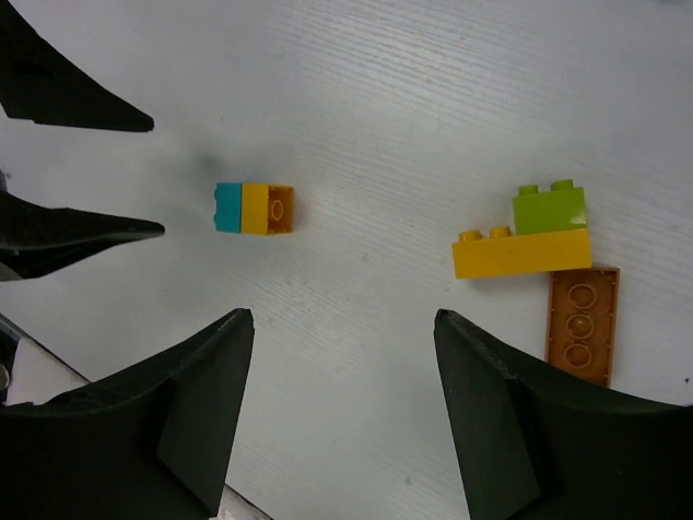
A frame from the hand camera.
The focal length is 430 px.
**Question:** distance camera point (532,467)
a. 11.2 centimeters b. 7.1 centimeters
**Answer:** b. 7.1 centimeters

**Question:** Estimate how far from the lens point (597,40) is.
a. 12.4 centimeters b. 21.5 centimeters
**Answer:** b. 21.5 centimeters

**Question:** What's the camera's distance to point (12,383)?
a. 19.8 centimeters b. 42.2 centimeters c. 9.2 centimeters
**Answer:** b. 42.2 centimeters

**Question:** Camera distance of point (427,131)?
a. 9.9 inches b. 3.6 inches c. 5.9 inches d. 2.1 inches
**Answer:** a. 9.9 inches

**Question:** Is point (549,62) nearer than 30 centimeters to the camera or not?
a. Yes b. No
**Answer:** a. Yes

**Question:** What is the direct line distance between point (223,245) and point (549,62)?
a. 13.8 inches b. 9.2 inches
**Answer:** b. 9.2 inches

